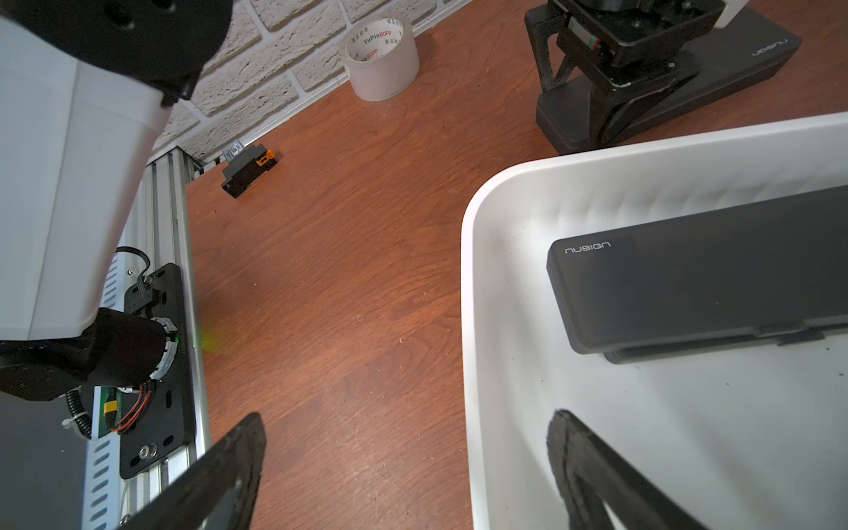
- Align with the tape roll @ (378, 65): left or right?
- left
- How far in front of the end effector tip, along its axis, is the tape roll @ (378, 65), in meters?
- 0.360 m
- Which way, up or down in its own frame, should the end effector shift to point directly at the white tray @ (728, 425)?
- down
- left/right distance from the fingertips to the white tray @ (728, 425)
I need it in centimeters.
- right 19.2 cm
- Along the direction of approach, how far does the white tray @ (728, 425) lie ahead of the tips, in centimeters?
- 5.8 cm
